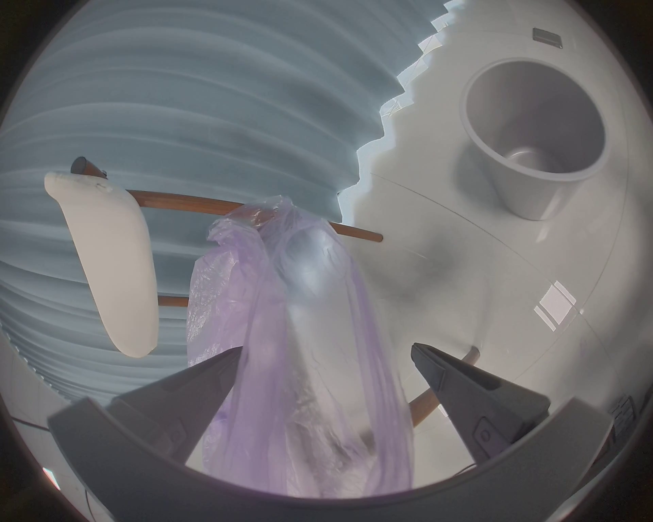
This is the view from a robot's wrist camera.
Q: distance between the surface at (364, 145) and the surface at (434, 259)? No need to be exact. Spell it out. nineteen inches
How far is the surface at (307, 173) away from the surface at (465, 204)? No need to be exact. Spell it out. nineteen inches
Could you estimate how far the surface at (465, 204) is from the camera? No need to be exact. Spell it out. fourteen inches
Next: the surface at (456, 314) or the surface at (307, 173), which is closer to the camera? the surface at (456, 314)
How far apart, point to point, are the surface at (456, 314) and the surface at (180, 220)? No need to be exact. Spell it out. thirty-one inches
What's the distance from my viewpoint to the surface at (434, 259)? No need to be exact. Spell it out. sixteen inches
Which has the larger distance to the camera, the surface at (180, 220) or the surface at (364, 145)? the surface at (364, 145)
